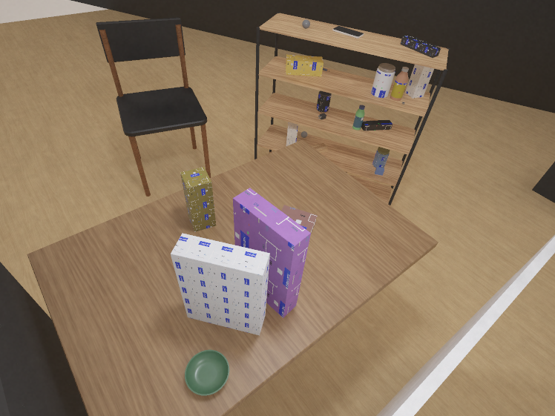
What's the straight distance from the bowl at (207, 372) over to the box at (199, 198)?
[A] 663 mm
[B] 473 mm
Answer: [B]
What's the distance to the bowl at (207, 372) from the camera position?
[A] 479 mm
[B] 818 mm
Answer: [B]
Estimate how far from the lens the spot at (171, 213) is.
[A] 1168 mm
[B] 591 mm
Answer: [A]
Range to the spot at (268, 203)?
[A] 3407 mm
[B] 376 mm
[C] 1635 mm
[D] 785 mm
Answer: [D]
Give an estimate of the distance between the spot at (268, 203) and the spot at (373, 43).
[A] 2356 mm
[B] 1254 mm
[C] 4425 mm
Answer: [B]
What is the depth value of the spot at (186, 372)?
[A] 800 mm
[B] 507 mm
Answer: [A]
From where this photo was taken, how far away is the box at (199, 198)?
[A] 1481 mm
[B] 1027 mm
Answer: [B]
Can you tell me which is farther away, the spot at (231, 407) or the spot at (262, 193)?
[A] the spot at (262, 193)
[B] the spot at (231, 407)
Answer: [A]
